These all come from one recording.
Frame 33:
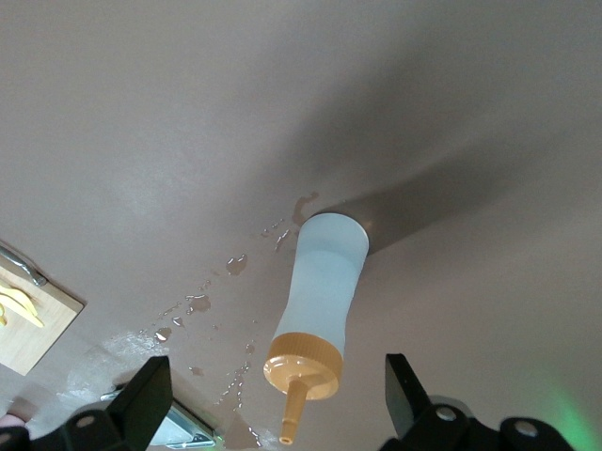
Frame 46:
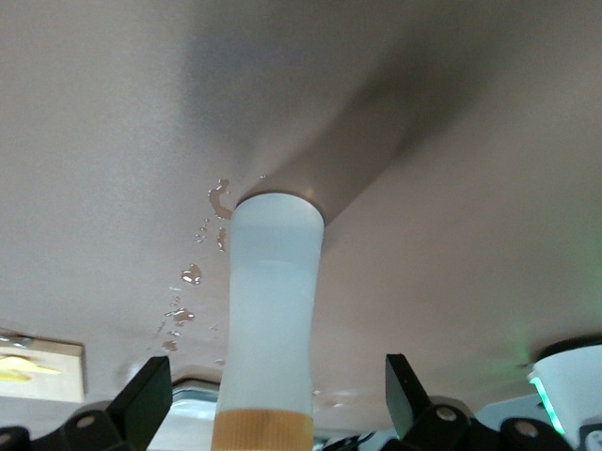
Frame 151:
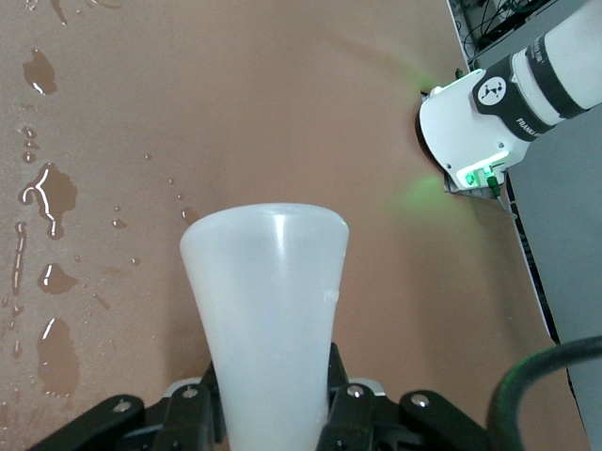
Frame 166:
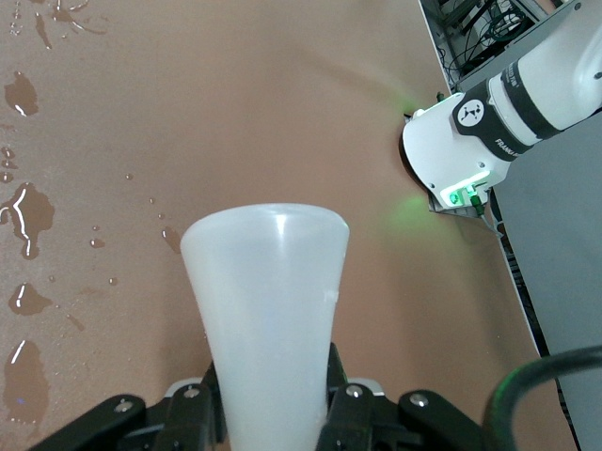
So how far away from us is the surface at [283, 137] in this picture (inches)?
17.4
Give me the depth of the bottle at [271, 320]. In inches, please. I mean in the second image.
8.3
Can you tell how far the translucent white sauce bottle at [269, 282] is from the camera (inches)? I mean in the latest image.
4.7
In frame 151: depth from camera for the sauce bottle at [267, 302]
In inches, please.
4.8
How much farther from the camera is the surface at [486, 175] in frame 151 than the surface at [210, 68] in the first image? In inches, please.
11.2
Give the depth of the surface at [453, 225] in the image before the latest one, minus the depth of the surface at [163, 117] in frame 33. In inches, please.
8.8
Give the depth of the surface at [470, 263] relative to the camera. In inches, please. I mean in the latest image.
23.4
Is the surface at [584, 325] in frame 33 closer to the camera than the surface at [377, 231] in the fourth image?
yes
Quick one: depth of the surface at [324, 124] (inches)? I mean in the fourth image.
19.6
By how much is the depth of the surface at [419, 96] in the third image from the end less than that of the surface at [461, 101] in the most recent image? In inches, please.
12.8
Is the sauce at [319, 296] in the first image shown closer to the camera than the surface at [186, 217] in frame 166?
yes
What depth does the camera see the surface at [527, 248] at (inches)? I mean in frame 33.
13.1
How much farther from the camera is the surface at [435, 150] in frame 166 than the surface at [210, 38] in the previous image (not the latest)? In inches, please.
5.9
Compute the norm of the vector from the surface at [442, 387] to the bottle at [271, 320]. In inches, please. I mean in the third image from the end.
23.8
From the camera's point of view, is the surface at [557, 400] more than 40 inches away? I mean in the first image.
no
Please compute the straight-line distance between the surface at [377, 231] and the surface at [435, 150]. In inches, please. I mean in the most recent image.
6.6
